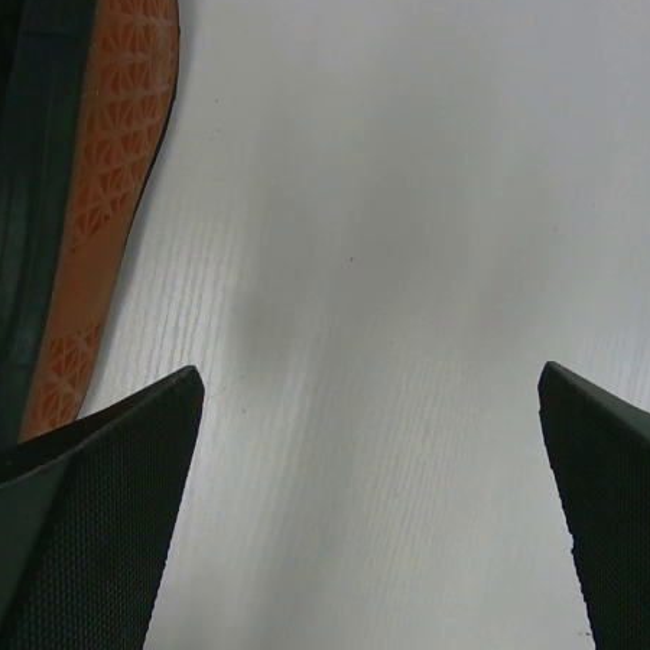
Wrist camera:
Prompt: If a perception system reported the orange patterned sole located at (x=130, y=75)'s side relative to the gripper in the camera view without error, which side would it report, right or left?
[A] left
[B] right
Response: A

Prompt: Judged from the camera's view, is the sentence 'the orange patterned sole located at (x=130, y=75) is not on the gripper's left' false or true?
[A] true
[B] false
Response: B

